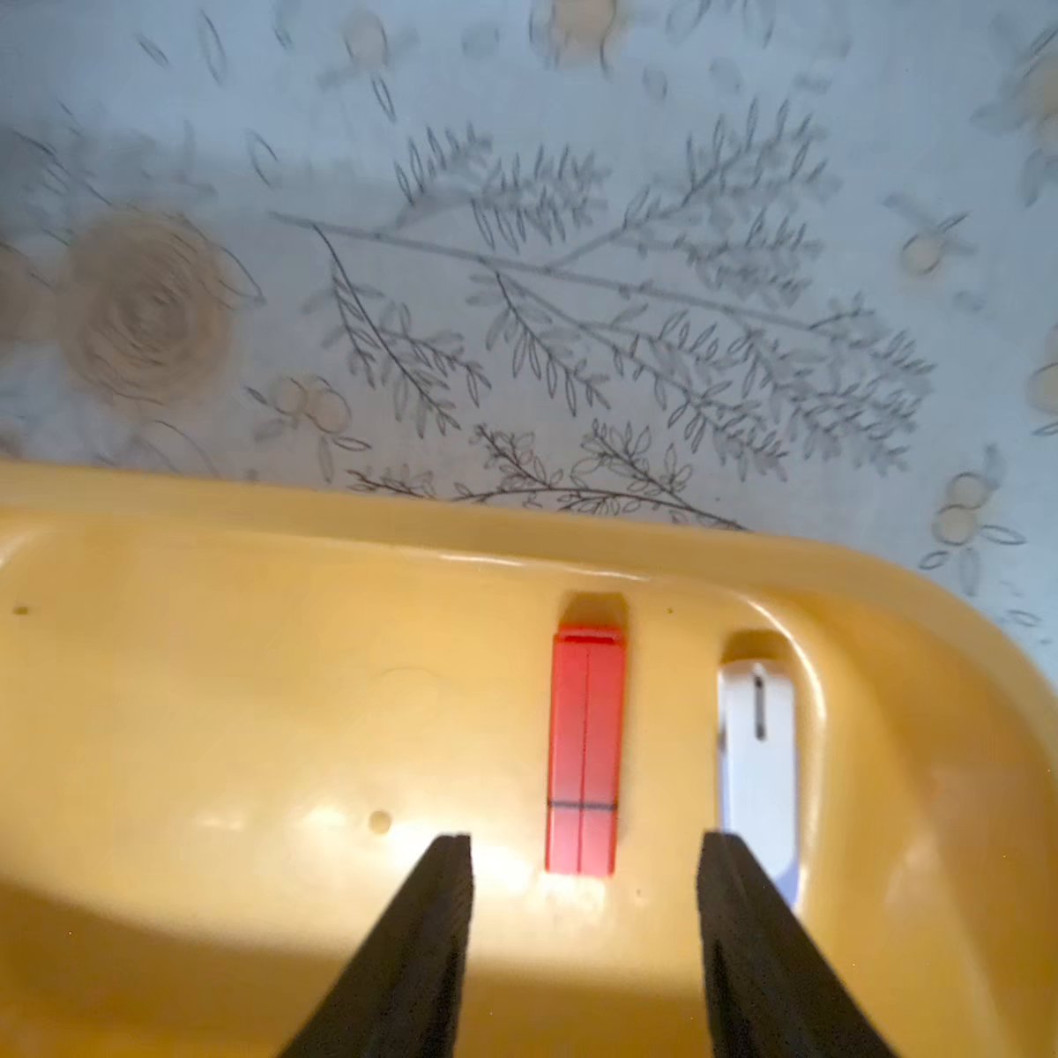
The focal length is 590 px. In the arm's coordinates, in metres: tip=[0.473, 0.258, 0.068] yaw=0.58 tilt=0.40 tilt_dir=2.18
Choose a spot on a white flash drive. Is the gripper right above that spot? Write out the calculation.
White flash drive: at (754, 692)
Where the gripper would land: (590, 748)
Offset right in the image ≈ 0.038 m
Offset up in the image ≈ 0.014 m
Image right, in the arm's axes = (cos(yaw), sin(yaw)) = (cos(0.58), sin(0.58)) = (0.836, 0.548)
Image up, in the arm's axes = (-sin(yaw), cos(yaw)) = (-0.548, 0.836)
Move = offset right * image right + offset up * image up = 0.038 * (0.836, 0.548) + 0.014 * (-0.548, 0.836) = (0.024, 0.033) m
New position = tip + move = (0.473, 0.258) + (0.024, 0.033) = (0.497, 0.291) m
Distance to move = sqrt(0.024^2 + 0.033^2) = 0.041 m
Lined up (within 0.02 m)? 0.041 >= 0.02, so no
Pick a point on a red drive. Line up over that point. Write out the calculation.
Red drive: at (589, 651)
Where the gripper would land: (590, 748)
Offset right in the image ≈ 0.000 m
Offset up in the image ≈ 0.022 m
Image right, in the arm's axes = (cos(yaw), sin(yaw)) = (cos(0.58), sin(0.58)) = (0.836, 0.548)
Image up, in the arm's axes = (-sin(yaw), cos(yaw)) = (-0.548, 0.836)
Move = offset right * image right + offset up * image up = 0.000 * (0.836, 0.548) + 0.022 * (-0.548, 0.836) = (-0.012, 0.018) m
New position = tip + move = (0.473, 0.258) + (-0.012, 0.018) = (0.461, 0.276) m
Distance to move = sqrt((-0.012)^2 + 0.018^2) = 0.022 m
Lined up before the move (within 0.02 m)? 0.022 >= 0.02, so no
